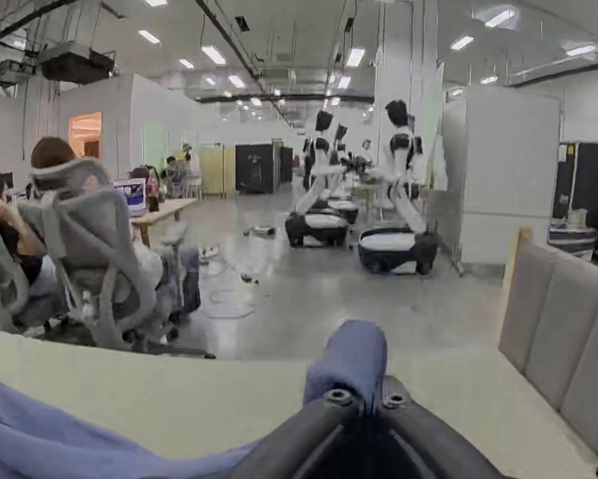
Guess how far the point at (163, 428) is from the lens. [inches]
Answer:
22.7 in
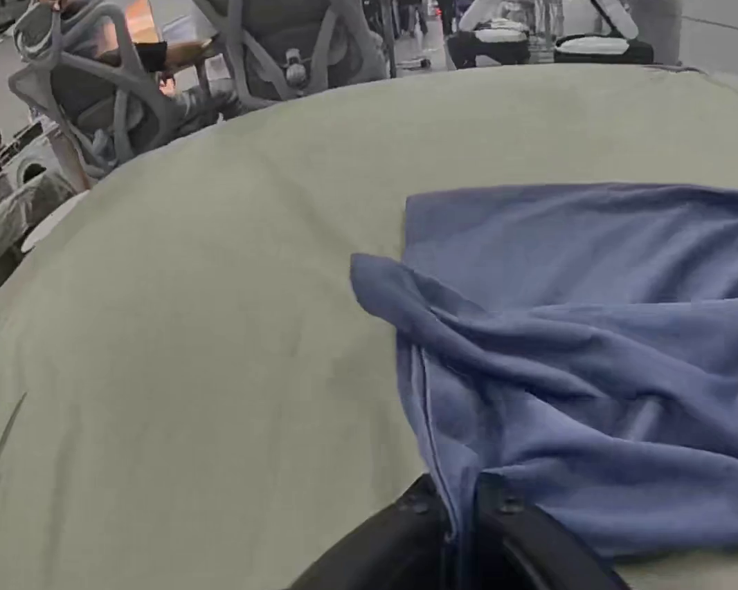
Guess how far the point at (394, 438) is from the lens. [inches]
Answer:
6.7 in
